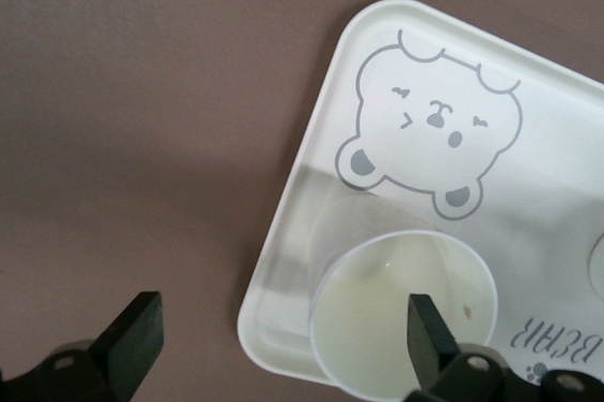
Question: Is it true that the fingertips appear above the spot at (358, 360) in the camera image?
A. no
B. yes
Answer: B

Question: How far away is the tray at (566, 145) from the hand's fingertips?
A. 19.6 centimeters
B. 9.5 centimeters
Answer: A

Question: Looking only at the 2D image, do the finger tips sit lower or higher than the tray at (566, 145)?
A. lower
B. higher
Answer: A

